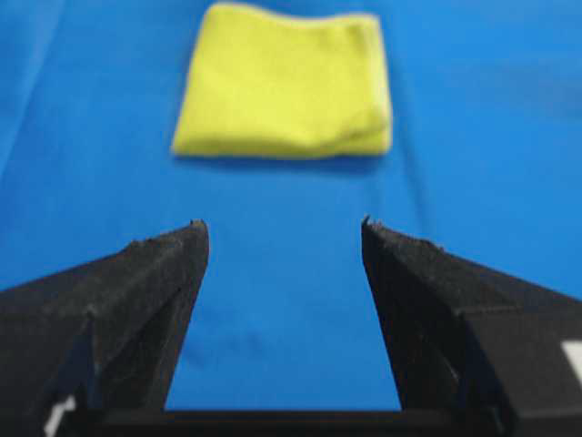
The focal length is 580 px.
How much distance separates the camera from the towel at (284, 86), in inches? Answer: 16.3 inches from the camera.
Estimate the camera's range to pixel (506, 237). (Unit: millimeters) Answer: Approximately 356 millimeters.
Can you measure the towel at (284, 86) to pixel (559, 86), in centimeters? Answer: That's roughly 20.1 centimeters.
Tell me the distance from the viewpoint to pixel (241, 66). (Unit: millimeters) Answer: Looks like 425 millimeters.
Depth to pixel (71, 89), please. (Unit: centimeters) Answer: I'd say 44.8 centimeters.
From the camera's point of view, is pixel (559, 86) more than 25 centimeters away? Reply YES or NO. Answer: YES
